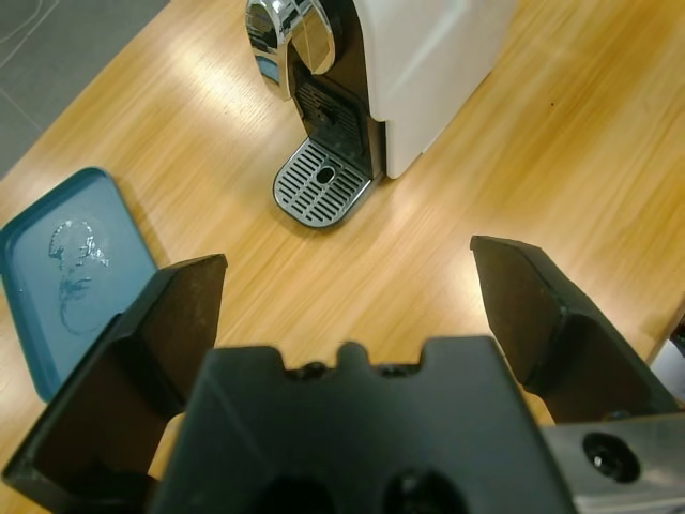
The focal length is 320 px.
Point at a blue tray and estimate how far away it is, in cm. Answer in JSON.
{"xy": [77, 262], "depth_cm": 35.3}
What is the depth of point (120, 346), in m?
0.07
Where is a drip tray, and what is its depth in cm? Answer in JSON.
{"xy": [317, 187], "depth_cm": 31.1}
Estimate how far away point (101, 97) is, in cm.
40.4
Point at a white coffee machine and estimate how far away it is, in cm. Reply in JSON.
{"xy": [377, 74], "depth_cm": 18.1}
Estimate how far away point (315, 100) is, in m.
0.25
